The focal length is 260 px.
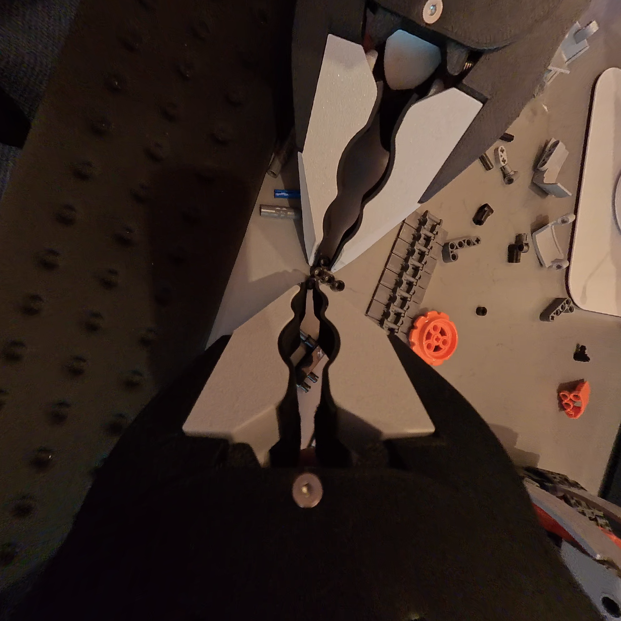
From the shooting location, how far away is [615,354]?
0.27 meters

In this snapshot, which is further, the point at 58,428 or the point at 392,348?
the point at 58,428

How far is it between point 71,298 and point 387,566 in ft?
0.49

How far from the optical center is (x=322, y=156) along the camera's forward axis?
12.2 centimetres

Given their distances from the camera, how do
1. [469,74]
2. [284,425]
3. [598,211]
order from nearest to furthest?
[284,425]
[469,74]
[598,211]

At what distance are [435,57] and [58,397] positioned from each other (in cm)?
22.1

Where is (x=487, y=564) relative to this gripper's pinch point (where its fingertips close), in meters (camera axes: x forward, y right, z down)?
(-0.111, 0.027, 0.055)

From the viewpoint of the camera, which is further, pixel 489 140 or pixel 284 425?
pixel 489 140

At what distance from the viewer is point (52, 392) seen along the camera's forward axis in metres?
0.12

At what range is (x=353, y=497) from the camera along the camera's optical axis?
0.159 feet

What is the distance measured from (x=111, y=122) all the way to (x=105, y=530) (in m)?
0.16

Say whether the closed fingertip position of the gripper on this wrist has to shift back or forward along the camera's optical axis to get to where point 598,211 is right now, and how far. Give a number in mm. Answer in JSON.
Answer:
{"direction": "forward", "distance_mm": 94}

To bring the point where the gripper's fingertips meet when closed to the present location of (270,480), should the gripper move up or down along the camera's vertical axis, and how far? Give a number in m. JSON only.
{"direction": "down", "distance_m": 0.048}

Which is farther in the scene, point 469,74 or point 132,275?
point 132,275

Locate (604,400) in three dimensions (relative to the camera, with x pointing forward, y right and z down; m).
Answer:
(0.267, 0.301, 0.092)

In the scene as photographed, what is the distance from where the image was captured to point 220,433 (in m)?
0.06

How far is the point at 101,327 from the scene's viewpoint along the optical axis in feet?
0.40

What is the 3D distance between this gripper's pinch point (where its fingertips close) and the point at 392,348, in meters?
0.07

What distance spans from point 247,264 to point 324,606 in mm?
148

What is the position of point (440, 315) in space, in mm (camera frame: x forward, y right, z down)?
(192, 96, 4)

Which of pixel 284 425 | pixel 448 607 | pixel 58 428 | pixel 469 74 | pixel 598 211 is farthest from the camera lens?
pixel 598 211

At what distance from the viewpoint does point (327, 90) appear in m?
0.11

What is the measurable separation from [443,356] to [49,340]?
22.8 cm

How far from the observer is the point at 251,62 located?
13.6 centimetres

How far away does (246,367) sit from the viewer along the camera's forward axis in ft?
0.27

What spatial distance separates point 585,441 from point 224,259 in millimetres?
379

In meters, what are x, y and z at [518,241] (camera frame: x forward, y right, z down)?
(0.221, 0.177, -0.058)
